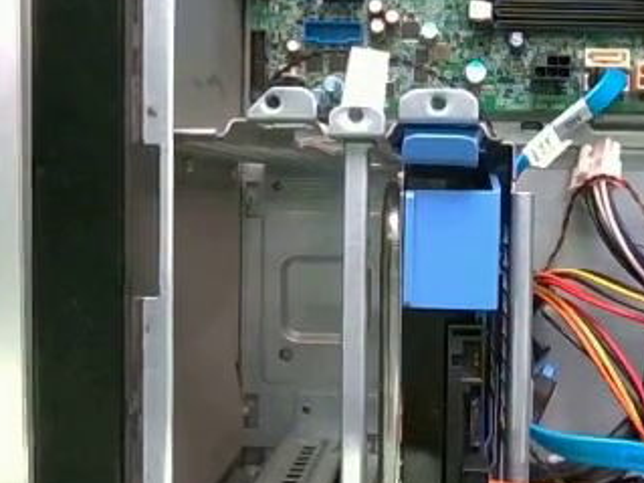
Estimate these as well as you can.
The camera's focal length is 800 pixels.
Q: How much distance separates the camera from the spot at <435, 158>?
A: about 17.1 cm
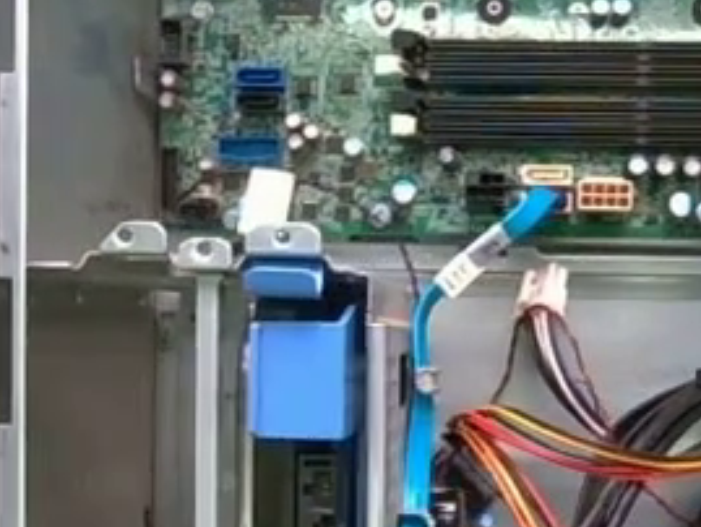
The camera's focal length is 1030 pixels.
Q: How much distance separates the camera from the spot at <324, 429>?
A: about 23.2 cm
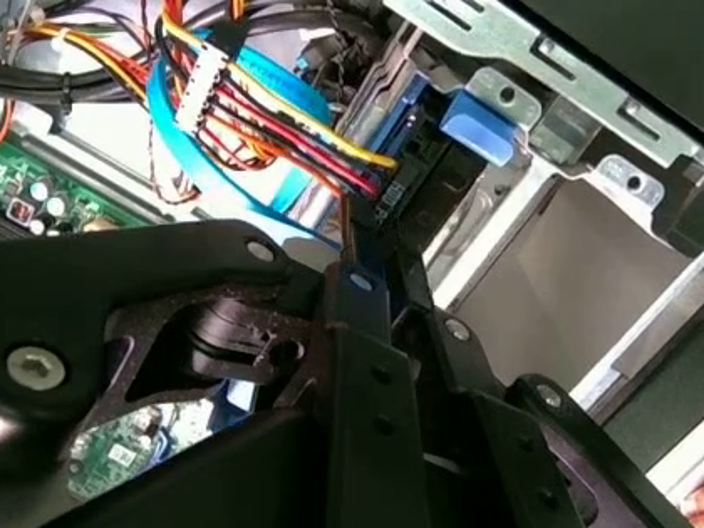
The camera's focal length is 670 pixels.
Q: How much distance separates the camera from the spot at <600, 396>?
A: about 16.5 cm
